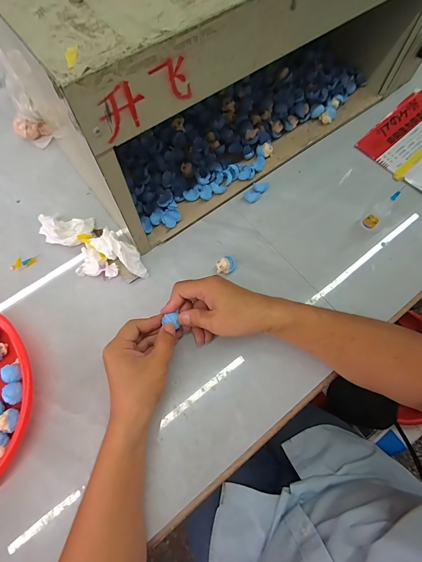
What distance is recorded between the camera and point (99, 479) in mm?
312

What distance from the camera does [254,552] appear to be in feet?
1.367

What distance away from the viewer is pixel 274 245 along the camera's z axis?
490mm

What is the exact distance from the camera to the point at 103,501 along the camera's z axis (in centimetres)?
30.4

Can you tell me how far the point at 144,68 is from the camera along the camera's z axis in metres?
0.257

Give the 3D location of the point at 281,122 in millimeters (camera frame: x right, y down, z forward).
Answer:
(127, -287, 544)

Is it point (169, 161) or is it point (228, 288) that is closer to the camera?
point (228, 288)

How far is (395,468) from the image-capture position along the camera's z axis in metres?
0.477

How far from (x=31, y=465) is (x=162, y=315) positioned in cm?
24.3

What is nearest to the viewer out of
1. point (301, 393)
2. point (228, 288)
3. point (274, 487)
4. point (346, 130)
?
point (228, 288)

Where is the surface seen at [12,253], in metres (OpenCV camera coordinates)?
(-0.320, -0.044, 0.486)

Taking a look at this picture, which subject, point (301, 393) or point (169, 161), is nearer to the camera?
point (301, 393)

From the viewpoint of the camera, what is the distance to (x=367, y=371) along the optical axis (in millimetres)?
377

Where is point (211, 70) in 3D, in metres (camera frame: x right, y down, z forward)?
(0.001, -0.211, 0.301)

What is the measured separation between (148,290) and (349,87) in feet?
1.770

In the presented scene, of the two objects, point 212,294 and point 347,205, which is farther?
point 347,205

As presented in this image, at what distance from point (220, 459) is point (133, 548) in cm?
12.5

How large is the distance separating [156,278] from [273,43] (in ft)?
1.070

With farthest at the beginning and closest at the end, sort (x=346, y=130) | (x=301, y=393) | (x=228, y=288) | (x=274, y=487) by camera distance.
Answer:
(x=346, y=130) → (x=274, y=487) → (x=301, y=393) → (x=228, y=288)

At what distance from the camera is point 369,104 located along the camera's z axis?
0.584 meters

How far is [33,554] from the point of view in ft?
1.129

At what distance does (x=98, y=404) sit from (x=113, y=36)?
408mm

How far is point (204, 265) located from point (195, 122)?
0.277m
